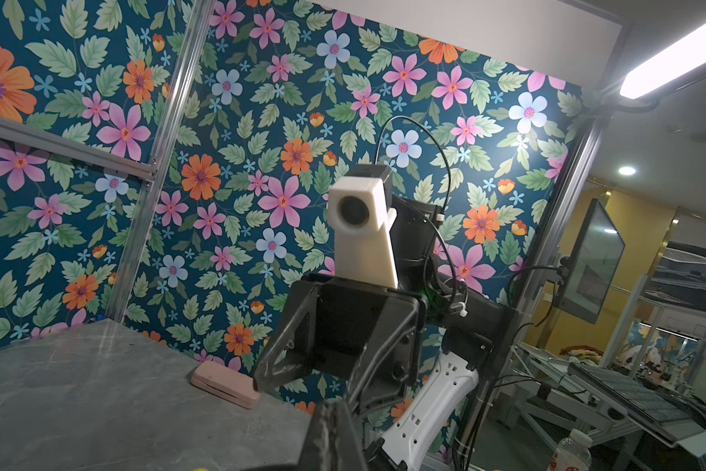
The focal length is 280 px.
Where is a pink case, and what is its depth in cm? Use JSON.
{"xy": [215, 377], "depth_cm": 67.4}
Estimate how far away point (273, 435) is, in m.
0.613
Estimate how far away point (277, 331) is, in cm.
17.8
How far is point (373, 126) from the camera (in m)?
0.727
